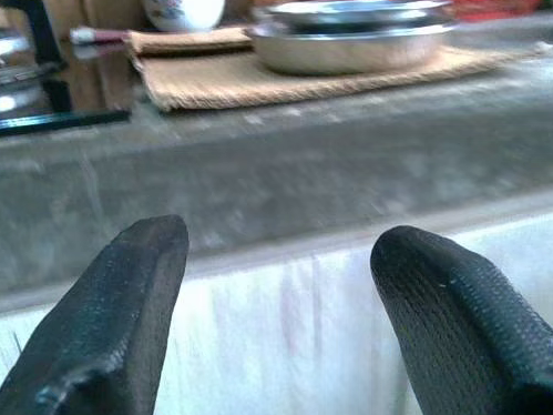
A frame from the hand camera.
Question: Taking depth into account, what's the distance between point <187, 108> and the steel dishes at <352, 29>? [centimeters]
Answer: 11.8 centimeters

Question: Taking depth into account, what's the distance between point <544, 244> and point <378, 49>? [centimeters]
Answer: 19.6 centimeters

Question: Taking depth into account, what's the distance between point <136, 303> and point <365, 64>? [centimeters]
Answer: 26.6 centimeters

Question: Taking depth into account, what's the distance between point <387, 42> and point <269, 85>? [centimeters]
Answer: 7.9 centimeters

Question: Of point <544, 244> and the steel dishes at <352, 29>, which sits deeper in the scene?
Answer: point <544, 244>

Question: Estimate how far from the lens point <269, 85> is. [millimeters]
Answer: 286 millimeters

